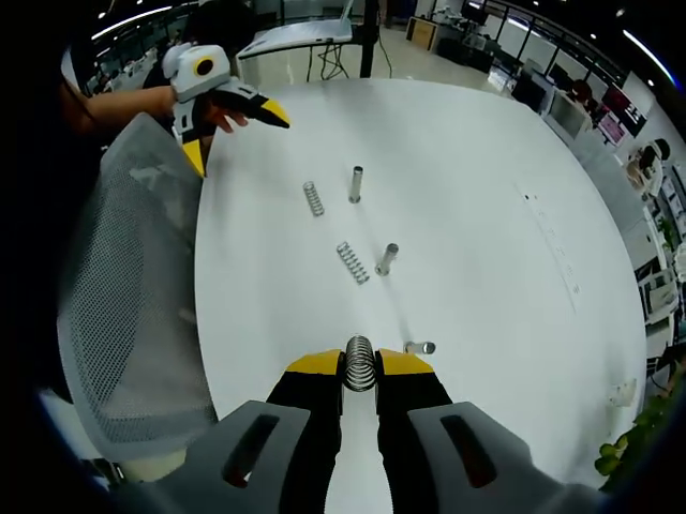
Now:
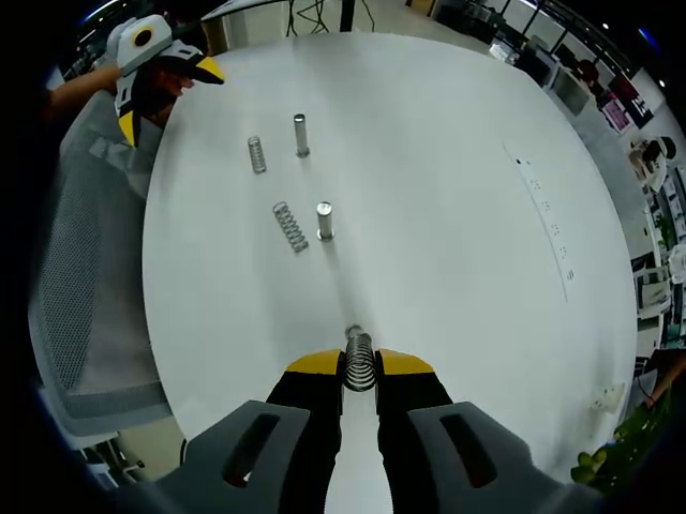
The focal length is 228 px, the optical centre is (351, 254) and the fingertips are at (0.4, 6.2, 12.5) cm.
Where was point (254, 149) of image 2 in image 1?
[309, 192]
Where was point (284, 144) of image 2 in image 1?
[335, 188]
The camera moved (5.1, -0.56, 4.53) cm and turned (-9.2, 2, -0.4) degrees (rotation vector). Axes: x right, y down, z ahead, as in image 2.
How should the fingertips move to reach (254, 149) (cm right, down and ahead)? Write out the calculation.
In image 1: (309, 192)
Lens distortion: too large to triangulate
Depth by eye ≈ 23.4 cm
Right of the camera ≈ -11.6 cm
Down from the camera ≈ -12.5 cm
From the fingertips = (right, down, depth) − fingertips = (-11.6, -12.5, 23.4) − (0.4, 6.2, 12.5) = (-12.0, -18.7, 10.9) cm
Between the fingers? no
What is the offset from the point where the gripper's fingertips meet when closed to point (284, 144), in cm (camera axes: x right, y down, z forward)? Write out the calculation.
In image 1: (335, 188)
Lens distortion: too large to triangulate
Depth by eye ≈ 24.9 cm
Right of the camera ≈ -8.3 cm
Down from the camera ≈ -13.6 cm
From the fingertips = (right, down, depth) − fingertips = (-8.3, -13.6, 24.9) − (0.4, 6.2, 12.5) = (-8.7, -19.8, 12.4) cm
Between the fingers? no
